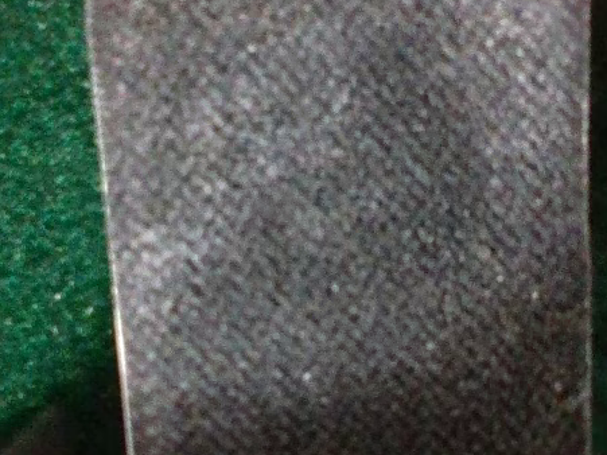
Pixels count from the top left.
How far from the camera would you say point x=522, y=339 is, in inches? Leave out the unit.
3.6

Looking at this photo, what's the depth of point x=82, y=396, in inches? Leave out the unit.
4.8

Depth of point x=171, y=38 from the viewer, in inches? Leave out the unit.
3.5

i need the depth for point x=323, y=201
[inches] Leave out the unit.
3.5

Tell me how far into the scene point x=206, y=397 sits, measured from the camera. [inches] Leave out the unit.
3.6

How far away does point x=475, y=11 sit from the point where this was shot, in inches? Leave out the unit.
3.5

Could you work out the distance between point x=475, y=11 and point x=323, y=201, in inches? Leave out the unit.
1.0

